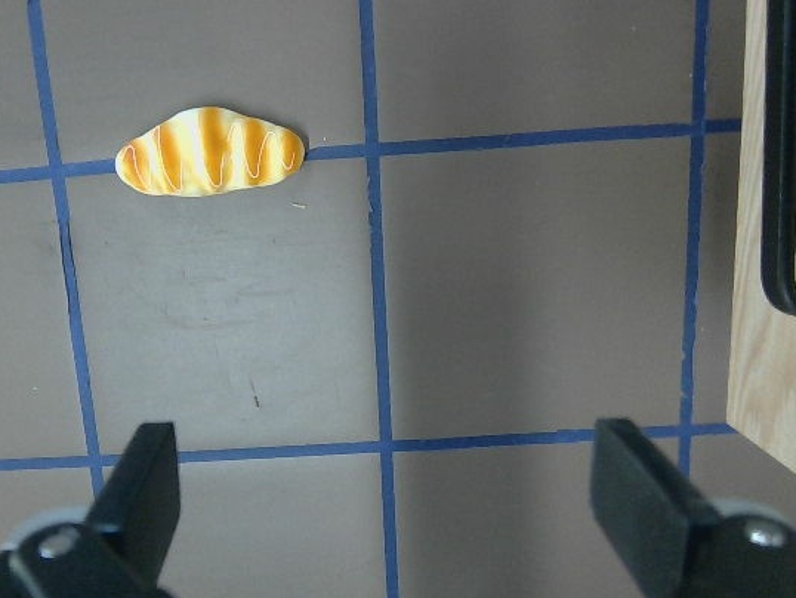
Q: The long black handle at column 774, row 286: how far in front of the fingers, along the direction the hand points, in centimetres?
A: 22.2 cm
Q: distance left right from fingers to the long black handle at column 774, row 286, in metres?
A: 0.222 m right
